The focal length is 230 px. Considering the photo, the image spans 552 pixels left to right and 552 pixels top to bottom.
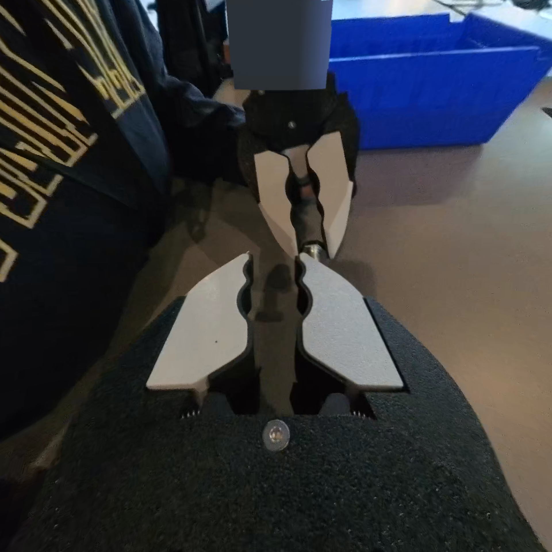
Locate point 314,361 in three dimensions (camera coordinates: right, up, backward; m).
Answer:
(0.011, -0.025, -0.068)

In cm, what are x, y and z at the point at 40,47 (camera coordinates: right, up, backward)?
(-13.2, 12.8, -13.0)

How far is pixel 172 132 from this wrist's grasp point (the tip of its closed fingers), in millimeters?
250

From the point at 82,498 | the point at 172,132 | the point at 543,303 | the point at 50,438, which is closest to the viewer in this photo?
the point at 82,498

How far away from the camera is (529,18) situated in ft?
1.90

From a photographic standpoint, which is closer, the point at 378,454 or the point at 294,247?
the point at 378,454

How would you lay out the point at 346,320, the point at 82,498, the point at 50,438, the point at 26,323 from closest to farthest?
1. the point at 82,498
2. the point at 346,320
3. the point at 26,323
4. the point at 50,438

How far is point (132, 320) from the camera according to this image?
0.20 meters

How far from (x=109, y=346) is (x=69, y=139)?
0.15m

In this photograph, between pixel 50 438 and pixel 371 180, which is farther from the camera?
pixel 371 180

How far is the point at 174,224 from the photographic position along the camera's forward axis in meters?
0.26

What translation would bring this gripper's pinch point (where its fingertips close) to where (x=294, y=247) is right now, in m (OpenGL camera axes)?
(0.015, 0.011, -0.031)

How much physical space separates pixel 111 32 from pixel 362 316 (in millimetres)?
282

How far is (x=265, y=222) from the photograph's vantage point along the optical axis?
25.7cm

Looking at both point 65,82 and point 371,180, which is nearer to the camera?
point 65,82

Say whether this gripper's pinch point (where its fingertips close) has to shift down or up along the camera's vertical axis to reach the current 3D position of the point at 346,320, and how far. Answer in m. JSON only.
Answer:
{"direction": "down", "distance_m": 0.026}

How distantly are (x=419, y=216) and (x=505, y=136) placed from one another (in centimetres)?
24.7

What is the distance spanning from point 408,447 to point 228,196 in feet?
0.94

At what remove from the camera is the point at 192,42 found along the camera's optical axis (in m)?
0.87

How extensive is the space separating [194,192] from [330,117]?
0.19 meters

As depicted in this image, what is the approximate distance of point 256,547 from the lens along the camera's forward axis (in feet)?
0.12

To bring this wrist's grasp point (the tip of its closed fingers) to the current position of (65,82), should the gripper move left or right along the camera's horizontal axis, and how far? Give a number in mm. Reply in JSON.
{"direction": "left", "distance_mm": 128}

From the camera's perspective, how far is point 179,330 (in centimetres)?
7.8

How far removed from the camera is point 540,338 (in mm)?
175

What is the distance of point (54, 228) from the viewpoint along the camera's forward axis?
0.438 ft

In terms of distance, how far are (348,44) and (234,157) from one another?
1.000 ft

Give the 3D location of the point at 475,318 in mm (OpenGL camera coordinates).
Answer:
(161, -34, -186)
